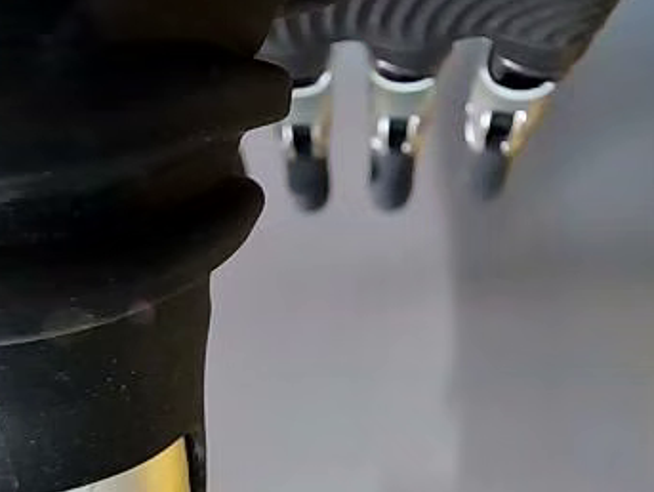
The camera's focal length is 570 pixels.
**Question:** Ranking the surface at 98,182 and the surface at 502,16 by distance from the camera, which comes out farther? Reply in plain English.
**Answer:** My answer is the surface at 502,16.

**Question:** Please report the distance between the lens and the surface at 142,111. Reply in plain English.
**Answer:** Somewhere near 57 millimetres.

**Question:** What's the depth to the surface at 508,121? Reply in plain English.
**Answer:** That's 170 millimetres.

